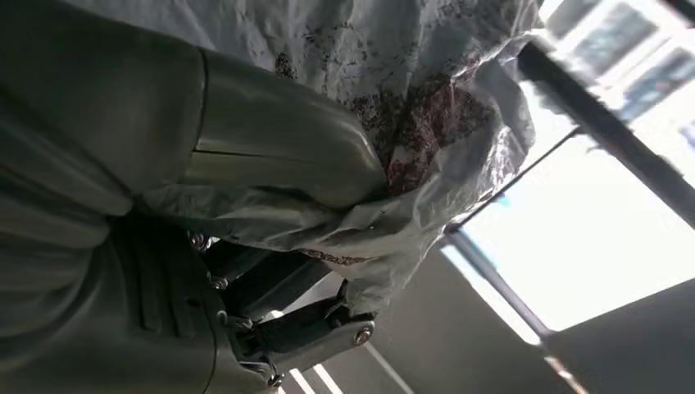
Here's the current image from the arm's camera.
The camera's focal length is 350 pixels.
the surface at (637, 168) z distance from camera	2.2 meters.
